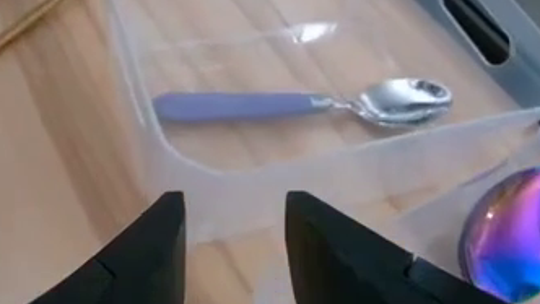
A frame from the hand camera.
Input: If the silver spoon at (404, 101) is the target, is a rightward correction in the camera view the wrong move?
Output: No
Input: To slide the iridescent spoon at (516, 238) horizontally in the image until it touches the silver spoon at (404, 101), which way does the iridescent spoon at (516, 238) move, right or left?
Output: Left
